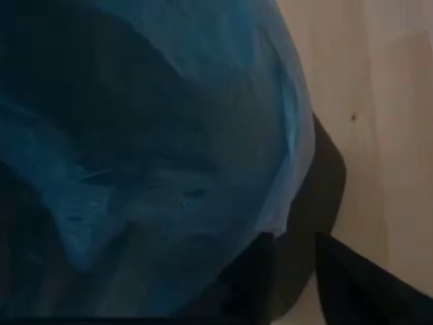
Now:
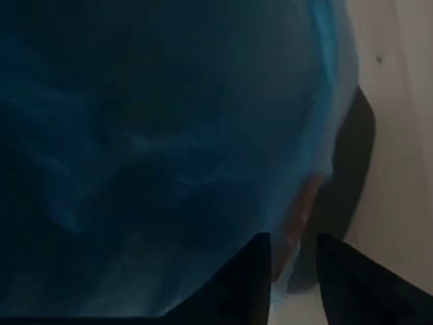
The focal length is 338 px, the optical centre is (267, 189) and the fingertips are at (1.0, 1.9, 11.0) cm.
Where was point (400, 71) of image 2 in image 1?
[370, 126]
